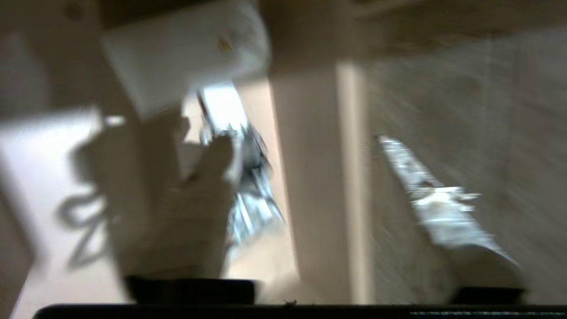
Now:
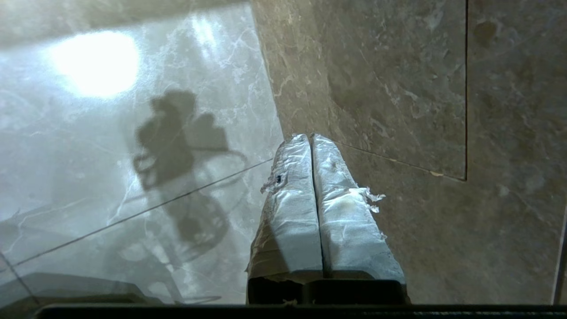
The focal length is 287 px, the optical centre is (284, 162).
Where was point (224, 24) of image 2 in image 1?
hidden
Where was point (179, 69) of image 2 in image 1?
hidden
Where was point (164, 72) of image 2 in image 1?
hidden
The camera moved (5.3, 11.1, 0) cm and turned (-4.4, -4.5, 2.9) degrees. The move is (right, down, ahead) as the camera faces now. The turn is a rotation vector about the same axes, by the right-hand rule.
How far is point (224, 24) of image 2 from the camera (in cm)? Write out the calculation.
Match in image 1: hidden, so can't triangulate
Depth ≈ 57.1 cm
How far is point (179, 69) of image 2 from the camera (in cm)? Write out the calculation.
Match in image 1: hidden, so can't triangulate
Depth ≈ 55.1 cm
